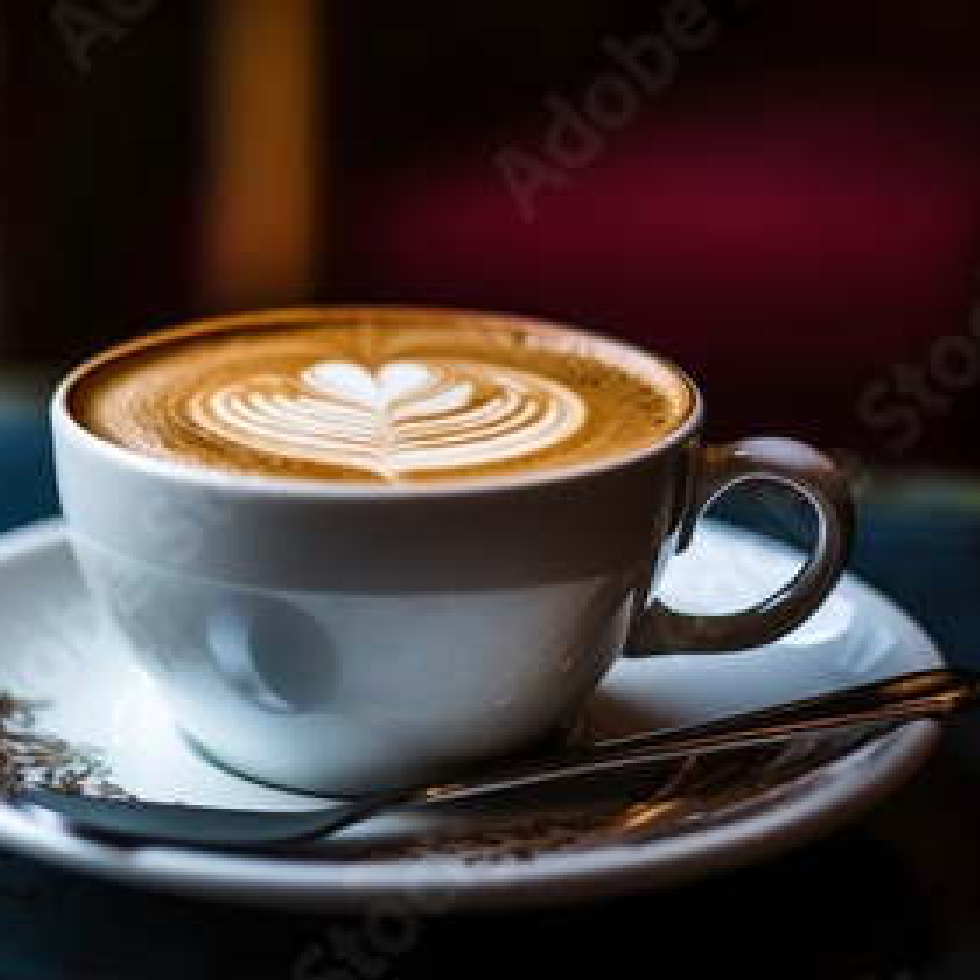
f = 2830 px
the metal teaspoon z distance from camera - 37.9 centimeters.
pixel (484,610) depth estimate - 37.6 centimeters.
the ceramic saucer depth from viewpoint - 41.7 centimeters.
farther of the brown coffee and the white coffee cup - The brown coffee.
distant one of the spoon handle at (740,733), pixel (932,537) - Pixel (932,537).
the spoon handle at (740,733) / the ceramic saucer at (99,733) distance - 9.4 centimeters.
